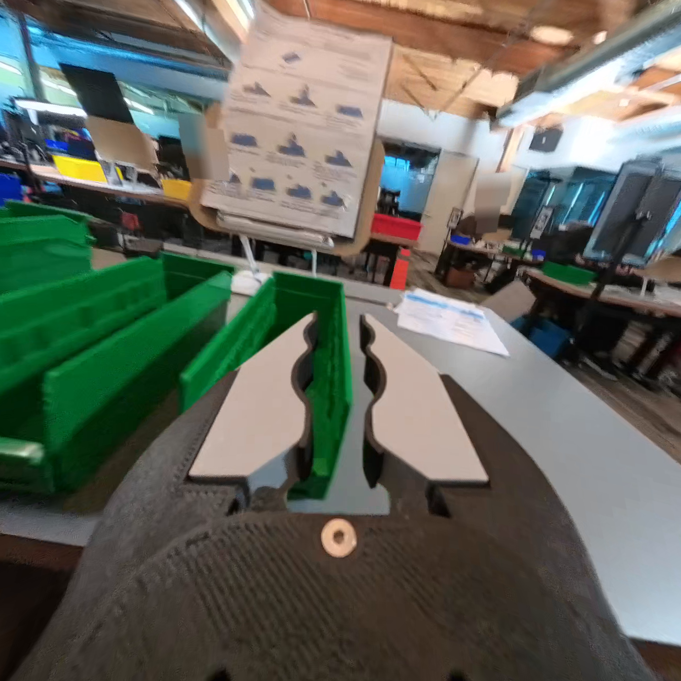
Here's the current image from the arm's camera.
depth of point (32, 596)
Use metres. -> 0.203 m.
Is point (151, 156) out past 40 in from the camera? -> Yep.
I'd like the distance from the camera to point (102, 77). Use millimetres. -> 1469 mm.
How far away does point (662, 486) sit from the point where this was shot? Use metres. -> 0.310 m.
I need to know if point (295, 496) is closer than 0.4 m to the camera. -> Yep.
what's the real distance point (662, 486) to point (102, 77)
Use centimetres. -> 246.8 cm.
